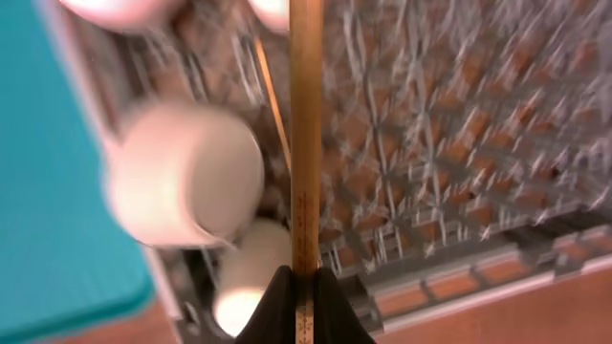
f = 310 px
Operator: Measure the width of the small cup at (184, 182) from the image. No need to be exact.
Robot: about 11 cm
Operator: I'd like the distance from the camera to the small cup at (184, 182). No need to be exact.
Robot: about 19 cm
